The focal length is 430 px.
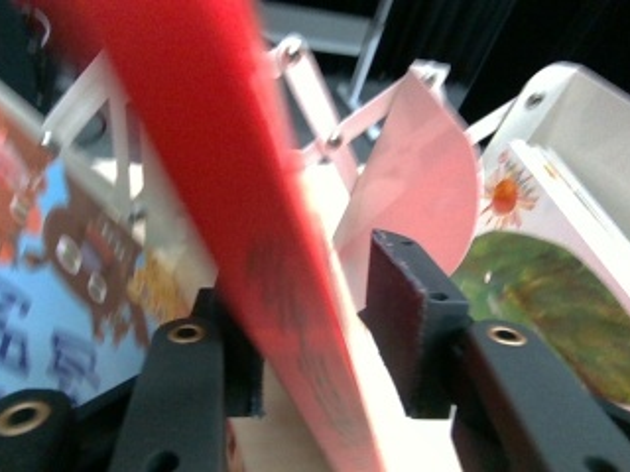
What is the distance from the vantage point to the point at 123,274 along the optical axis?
0.603 ft

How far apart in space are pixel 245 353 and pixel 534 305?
19.9 centimetres

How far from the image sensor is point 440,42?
210.4 cm

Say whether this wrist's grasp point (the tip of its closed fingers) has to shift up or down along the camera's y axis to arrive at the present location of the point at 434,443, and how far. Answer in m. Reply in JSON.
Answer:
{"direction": "down", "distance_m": 0.110}

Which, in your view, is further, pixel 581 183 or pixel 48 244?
pixel 581 183

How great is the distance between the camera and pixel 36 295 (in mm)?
117

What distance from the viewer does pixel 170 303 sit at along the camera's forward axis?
0.733ft

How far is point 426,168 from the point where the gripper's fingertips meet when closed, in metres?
0.10

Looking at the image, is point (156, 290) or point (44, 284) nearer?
point (44, 284)

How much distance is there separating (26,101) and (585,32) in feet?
5.68

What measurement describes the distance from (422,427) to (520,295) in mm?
93

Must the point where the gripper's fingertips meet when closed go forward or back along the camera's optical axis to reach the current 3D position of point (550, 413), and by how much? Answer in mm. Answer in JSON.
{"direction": "back", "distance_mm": 59}

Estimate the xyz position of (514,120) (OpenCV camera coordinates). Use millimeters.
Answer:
(118, -68, 262)

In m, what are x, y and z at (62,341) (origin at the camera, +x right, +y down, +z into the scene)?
(-0.074, 0.031, 0.118)

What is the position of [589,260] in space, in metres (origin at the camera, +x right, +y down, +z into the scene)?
(0.122, 0.011, 0.200)

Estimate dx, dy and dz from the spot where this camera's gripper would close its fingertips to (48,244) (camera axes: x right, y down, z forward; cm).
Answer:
(-9.0, -0.5, 2.2)

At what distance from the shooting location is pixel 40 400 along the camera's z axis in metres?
0.05

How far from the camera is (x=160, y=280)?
22.8cm

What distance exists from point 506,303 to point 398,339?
0.18 meters

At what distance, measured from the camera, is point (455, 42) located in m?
2.09

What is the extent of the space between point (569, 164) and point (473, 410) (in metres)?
0.22

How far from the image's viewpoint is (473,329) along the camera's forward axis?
7.3 cm

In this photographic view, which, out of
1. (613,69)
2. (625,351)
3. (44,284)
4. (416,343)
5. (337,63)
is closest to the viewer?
(416,343)

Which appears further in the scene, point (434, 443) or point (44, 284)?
point (434, 443)

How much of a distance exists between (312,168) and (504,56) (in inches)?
58.27

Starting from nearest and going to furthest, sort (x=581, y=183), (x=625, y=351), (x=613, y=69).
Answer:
(x=625, y=351) < (x=581, y=183) < (x=613, y=69)

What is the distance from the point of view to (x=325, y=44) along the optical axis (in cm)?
191.4
